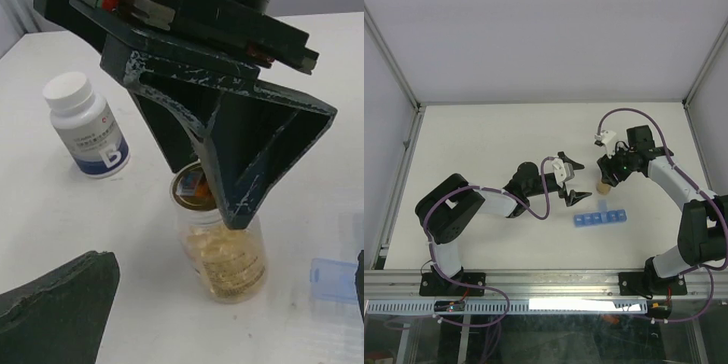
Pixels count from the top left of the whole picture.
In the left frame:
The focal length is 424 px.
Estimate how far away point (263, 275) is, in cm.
29.0
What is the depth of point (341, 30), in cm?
48.7
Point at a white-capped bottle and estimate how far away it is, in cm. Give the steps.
Pixel: (87, 131)
Edge pixels: (60, 75), (109, 174)
Apparent span = sqrt((109 - 60)**2 + (174 - 75)**2) = 110 px
True span ~ 9.4 cm
Depth = focal length * true span / apparent span = 424 * 9.4 / 110 = 36.2 cm
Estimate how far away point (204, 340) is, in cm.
27.6
